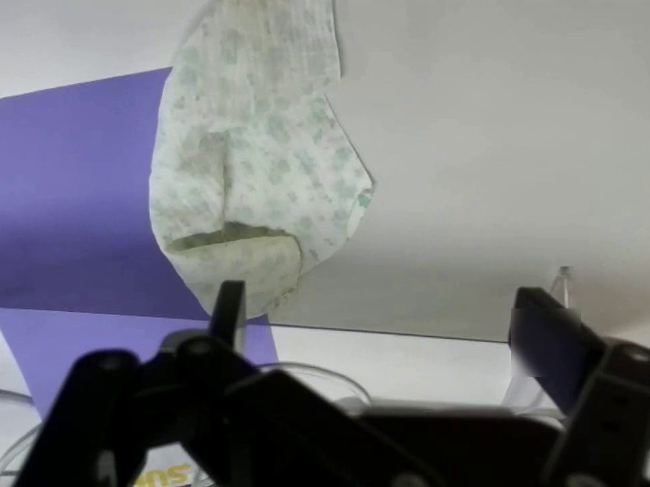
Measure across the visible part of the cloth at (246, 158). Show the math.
Actual size ≈ 18.7 cm
Edge pixels: (153, 158), (359, 158)
Apparent size = 359 - 153 = 206 px
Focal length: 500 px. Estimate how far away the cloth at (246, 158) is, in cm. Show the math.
Distance = focal length · actual size / apparent size = 500 · 18.7 / 206 = 45.4 cm
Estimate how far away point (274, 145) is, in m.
0.448
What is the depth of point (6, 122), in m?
0.417
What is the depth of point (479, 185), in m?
0.492
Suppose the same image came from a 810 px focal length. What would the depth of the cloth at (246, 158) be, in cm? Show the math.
Distance = focal length · actual size / apparent size = 810 · 18.7 / 206 = 73.5 cm
